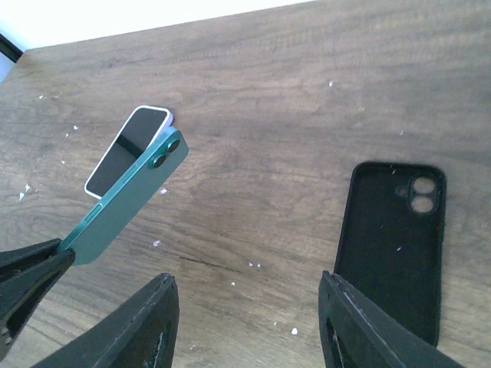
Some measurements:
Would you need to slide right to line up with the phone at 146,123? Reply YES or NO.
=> NO
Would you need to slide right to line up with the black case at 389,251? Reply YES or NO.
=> YES
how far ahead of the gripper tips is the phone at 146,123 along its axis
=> ~35.0 cm
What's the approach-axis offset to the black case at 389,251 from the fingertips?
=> ~12.8 cm
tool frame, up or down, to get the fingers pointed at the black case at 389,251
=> down
